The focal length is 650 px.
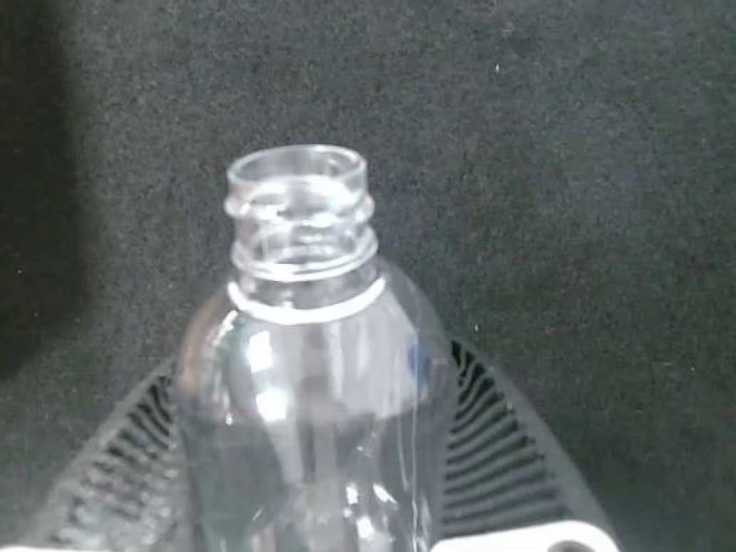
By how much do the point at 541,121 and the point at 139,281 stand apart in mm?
122

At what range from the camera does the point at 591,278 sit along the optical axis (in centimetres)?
17.3

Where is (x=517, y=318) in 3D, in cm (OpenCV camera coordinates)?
(3.9, 1.1, 17.1)

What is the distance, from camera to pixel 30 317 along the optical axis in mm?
179

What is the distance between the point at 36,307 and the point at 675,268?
17.3 centimetres

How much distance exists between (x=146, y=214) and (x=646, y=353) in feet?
0.462

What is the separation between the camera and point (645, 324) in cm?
17.0

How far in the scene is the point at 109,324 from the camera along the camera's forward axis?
0.176 metres

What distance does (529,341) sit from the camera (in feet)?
0.557

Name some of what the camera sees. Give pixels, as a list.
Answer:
- open clear bottle (305,420)

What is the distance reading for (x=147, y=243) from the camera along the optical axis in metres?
0.182

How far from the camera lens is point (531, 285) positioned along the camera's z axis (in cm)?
17.3

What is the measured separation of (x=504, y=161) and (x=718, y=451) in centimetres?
9.1

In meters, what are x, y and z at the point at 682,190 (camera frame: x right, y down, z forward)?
(0.085, -0.023, 0.178)

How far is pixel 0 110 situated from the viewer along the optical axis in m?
0.195
